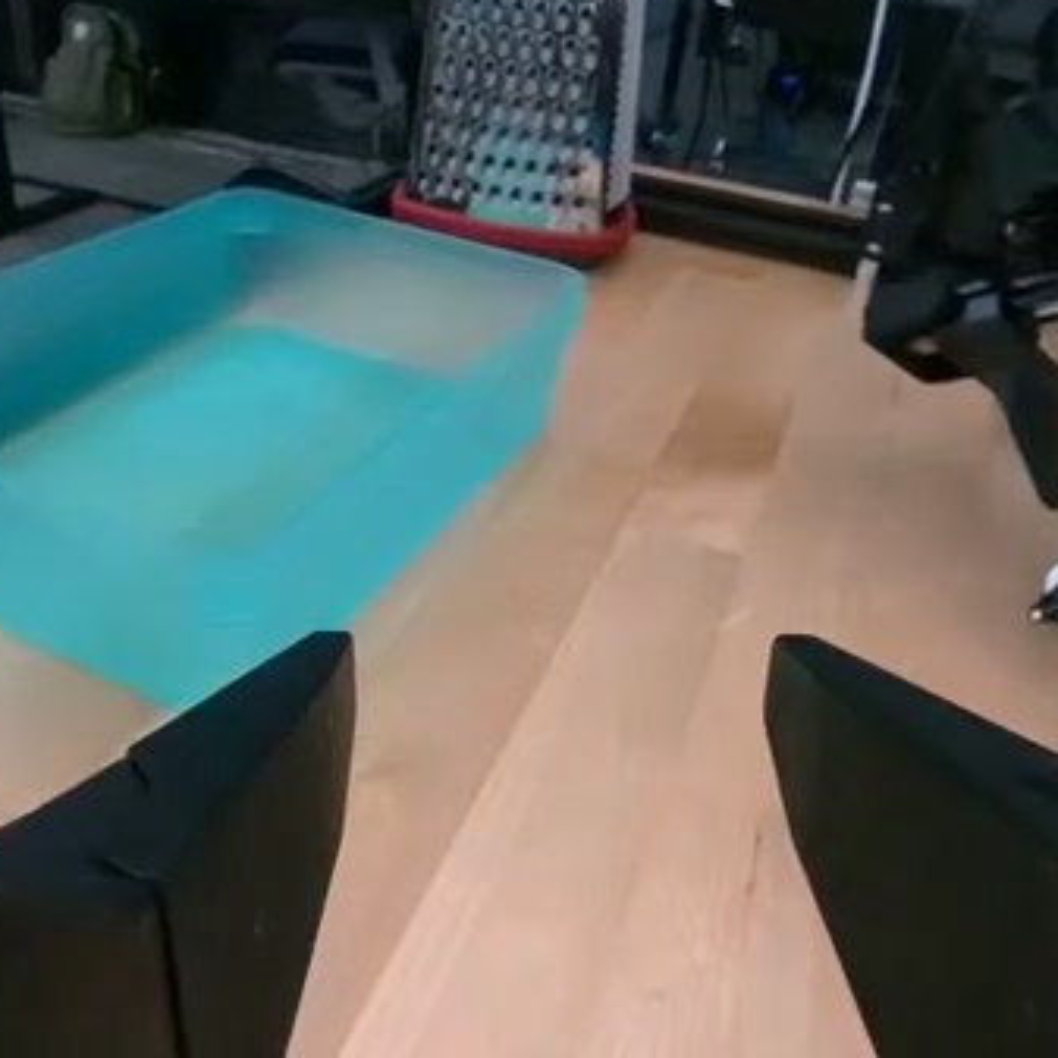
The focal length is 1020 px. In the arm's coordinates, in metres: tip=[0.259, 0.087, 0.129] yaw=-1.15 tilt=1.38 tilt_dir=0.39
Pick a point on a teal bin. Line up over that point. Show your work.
Teal bin: at (189, 425)
Going straight down, the gripper lands: below the image
Gap right in the image ≈ -0.112 m
Gap up in the image ≈ 0.300 m
Image right, in the arm's axes = (cos(yaw), sin(yaw)) = (cos(-1.15), sin(-1.15)) = (0.408, -0.913)
Image up, in the arm's axes = (-sin(yaw), cos(yaw)) = (0.913, 0.408)
Move = gap right × image right + gap up × image up = -0.112 × (0.408, -0.913) + 0.300 × (0.913, 0.408) = (0.228, 0.225) m
Goal = tip + move = (0.259, 0.087) + (0.228, 0.225) = (0.487, 0.312) m
Length of the move = √(0.228² + 0.225²) = 0.320 m
Lined up before moving (within 0.02 m)? 0.320 ≥ 0.02, so no
